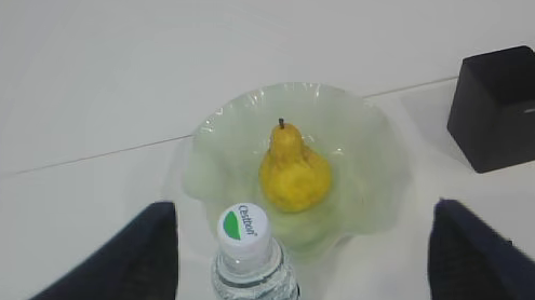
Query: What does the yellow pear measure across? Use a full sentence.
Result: From the image, the width of the yellow pear is estimated at 69 millimeters.
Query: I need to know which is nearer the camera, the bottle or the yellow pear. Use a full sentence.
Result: Depth-wise, of the bottle and the yellow pear, the nearer is the bottle.
